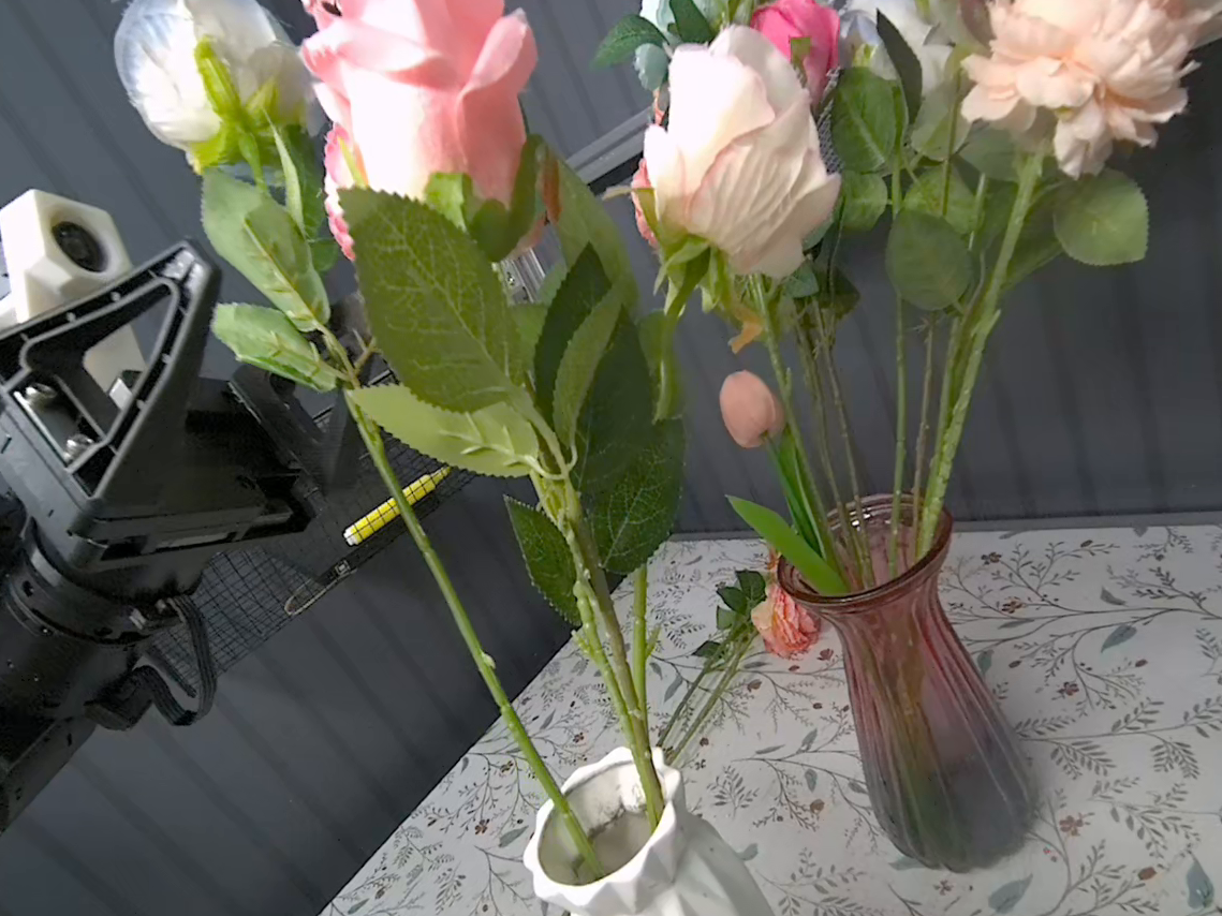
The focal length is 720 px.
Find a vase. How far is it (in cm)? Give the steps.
Position in the image: (945, 763)
Endpoints: (849, 506), (970, 868)
Size in the image = √((970 - 849)² + (868 - 506)²) = 382 px
Actual size ≈ 22.6 cm
Distance = focal length · actual size / size in the image = 720 · 22.6 / 382 = 42.6 cm
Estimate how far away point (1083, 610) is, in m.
0.58
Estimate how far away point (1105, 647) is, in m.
0.55
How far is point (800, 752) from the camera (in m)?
0.61
